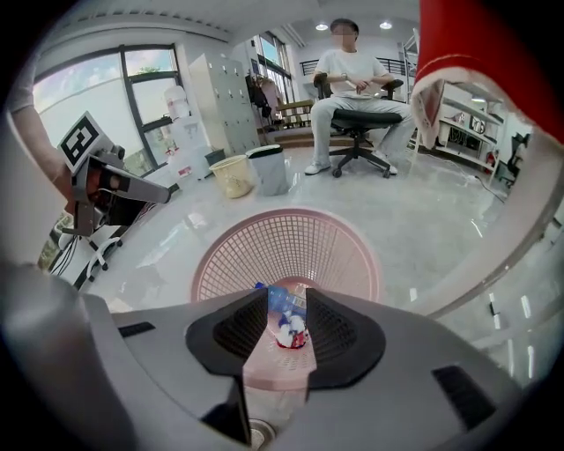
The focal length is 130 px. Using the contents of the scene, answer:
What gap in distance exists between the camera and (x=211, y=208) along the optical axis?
0.893 metres

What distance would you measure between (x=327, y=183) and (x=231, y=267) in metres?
0.823

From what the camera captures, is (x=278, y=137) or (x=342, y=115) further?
(x=278, y=137)

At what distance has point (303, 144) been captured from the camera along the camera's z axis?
6.678 feet

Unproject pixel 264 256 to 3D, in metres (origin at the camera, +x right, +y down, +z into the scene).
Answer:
(-0.048, 0.078, 0.307)

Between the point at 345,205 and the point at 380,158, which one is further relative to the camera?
the point at 380,158

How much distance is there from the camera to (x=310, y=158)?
1439 millimetres

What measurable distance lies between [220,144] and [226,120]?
0.407 m

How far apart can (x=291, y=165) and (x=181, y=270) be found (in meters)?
1.295

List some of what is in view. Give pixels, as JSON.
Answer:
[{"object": "wrapper", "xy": [288, 333]}]

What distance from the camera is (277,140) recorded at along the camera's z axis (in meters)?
2.404

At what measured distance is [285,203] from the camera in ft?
2.522

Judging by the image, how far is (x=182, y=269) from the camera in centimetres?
50.2

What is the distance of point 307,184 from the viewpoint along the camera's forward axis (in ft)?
2.973

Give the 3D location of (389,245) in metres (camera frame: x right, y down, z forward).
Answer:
(0.399, 0.083, 0.429)

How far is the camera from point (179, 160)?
1.285 m

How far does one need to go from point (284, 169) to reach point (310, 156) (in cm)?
95.3
